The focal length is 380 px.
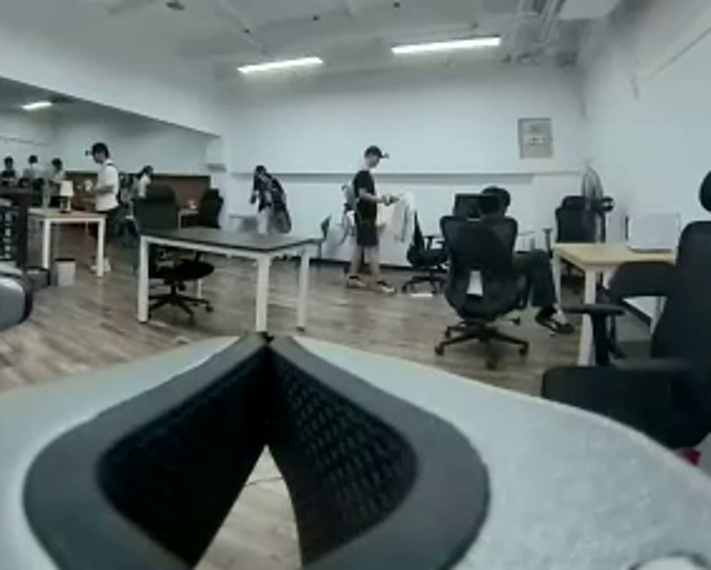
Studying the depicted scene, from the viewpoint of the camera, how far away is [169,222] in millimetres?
3130

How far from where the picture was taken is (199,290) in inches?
143.78

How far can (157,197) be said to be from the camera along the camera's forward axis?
3048mm

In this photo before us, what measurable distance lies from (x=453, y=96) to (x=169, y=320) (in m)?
4.554

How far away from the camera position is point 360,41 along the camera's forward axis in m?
4.386

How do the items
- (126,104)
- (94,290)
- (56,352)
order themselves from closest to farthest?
(56,352), (94,290), (126,104)

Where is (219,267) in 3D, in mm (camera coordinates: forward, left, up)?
(5183, 1883, 187)

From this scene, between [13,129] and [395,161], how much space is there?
628.0cm

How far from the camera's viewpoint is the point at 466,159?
5.082 meters

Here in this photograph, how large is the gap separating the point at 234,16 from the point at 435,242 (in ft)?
12.834

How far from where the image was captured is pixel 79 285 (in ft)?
11.325

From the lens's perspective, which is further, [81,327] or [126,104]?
[126,104]

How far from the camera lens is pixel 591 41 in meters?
3.663

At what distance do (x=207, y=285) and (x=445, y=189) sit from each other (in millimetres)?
3420

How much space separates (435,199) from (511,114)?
1.561 m

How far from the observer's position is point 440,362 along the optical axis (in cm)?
268.9

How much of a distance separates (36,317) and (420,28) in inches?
194.32

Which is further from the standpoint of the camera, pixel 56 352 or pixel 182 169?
pixel 182 169

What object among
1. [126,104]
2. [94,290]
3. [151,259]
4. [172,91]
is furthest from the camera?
[172,91]

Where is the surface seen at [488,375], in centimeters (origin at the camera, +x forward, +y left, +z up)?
(250.9, -83.1, -58.2)

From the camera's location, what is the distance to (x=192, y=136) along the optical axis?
5.239 meters

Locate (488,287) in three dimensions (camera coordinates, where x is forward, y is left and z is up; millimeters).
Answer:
(2569, -865, -39)

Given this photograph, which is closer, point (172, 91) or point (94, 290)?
point (94, 290)
